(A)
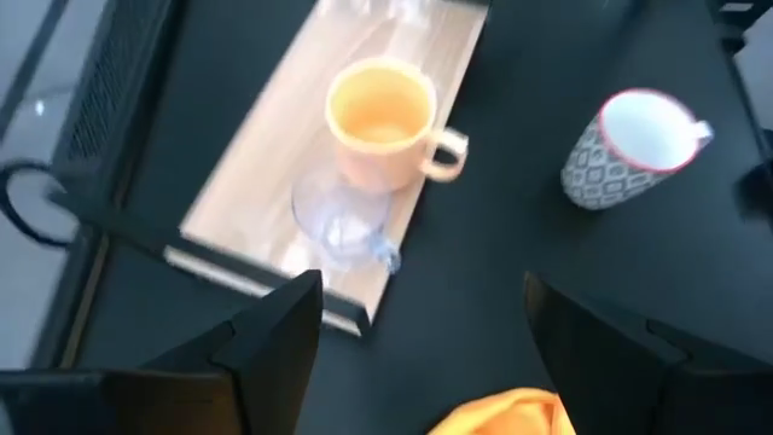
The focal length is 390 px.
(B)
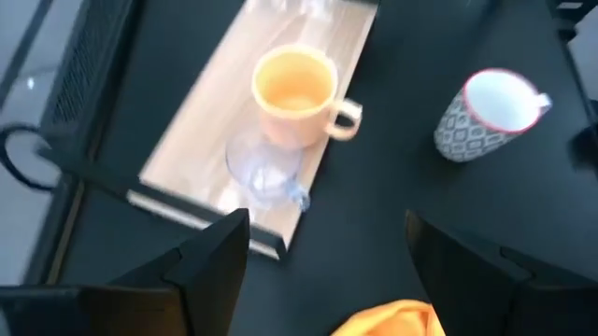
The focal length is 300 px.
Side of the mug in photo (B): right.
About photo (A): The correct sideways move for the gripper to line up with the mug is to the right.
